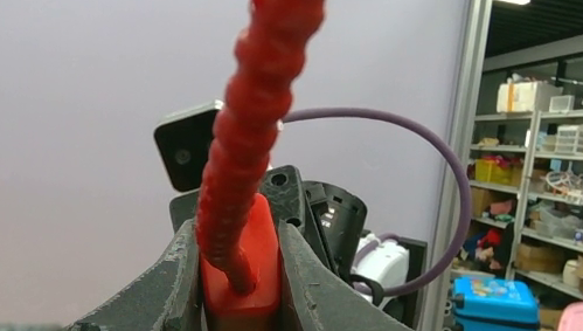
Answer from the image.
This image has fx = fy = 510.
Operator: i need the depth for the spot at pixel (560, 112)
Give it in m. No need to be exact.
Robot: 4.65
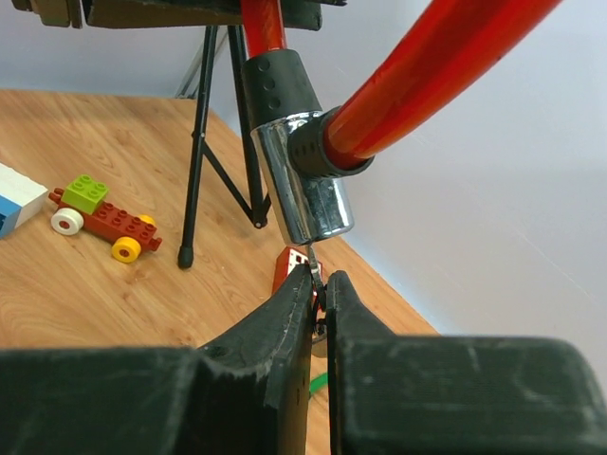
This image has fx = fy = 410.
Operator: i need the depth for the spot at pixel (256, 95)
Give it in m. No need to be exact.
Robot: 0.12
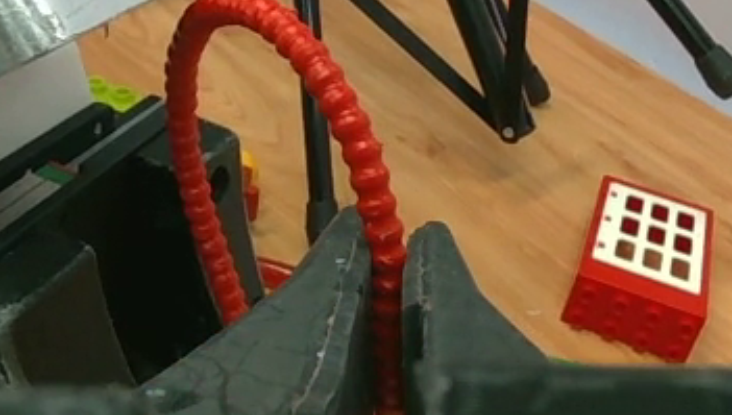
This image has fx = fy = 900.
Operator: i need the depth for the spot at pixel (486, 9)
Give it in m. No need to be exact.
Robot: 0.48
